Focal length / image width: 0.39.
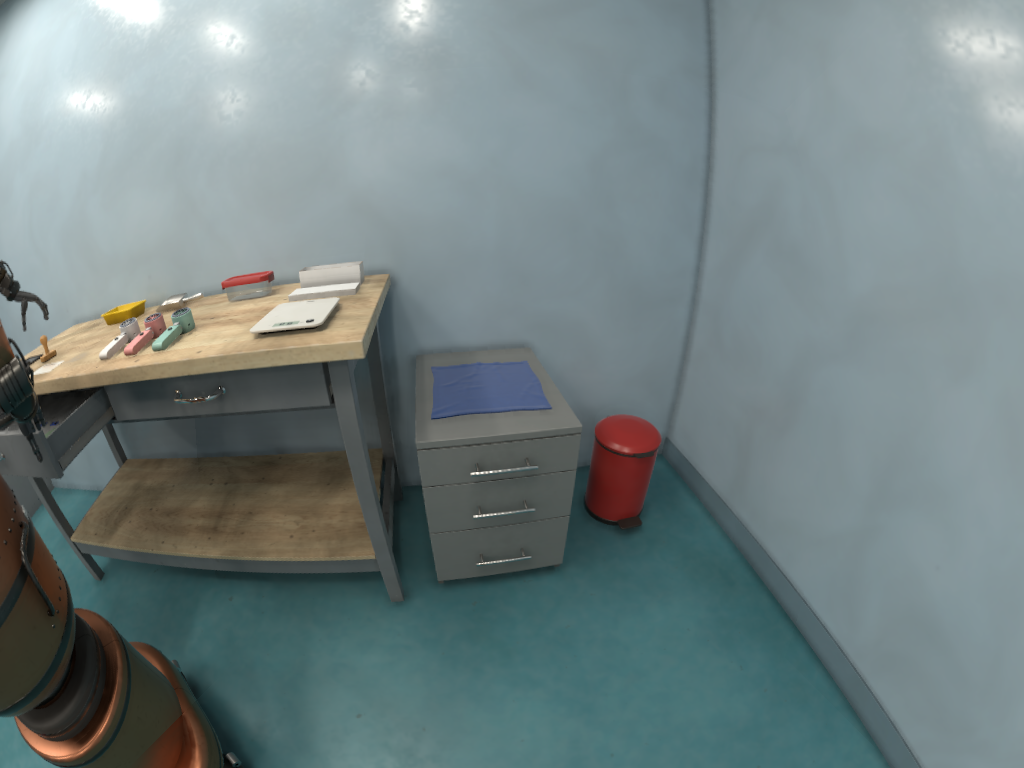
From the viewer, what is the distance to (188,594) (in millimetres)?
992

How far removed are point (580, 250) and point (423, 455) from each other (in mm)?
893

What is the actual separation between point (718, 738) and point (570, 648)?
1.737 ft

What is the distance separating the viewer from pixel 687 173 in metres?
1.30

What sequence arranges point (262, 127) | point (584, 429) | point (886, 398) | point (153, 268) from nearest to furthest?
point (886, 398) < point (262, 127) < point (153, 268) < point (584, 429)

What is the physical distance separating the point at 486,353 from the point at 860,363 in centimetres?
120.8

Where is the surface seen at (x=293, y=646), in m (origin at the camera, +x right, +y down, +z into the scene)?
(-0.670, 0.804, 0.930)

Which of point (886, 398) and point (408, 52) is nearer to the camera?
point (886, 398)

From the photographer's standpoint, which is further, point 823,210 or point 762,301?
point 762,301

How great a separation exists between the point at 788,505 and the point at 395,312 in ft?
4.88

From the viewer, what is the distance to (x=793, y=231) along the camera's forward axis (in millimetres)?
977

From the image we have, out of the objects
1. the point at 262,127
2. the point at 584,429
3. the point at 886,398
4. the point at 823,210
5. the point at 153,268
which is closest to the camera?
the point at 886,398

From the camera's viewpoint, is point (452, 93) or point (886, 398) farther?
point (452, 93)

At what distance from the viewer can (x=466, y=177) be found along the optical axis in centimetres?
118.0

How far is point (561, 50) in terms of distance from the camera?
1.02 m

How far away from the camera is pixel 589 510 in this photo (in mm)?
1524

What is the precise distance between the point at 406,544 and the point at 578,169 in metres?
1.46

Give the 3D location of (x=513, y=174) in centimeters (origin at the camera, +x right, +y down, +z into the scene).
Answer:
(0.5, -68.6, 120.5)

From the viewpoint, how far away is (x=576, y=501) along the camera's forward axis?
160.6 cm

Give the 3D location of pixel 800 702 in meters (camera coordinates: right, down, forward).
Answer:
(0.856, 0.945, 0.710)

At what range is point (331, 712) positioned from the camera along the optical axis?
2.505ft

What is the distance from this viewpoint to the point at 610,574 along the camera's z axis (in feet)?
4.14

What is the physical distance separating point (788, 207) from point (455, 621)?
5.432 ft
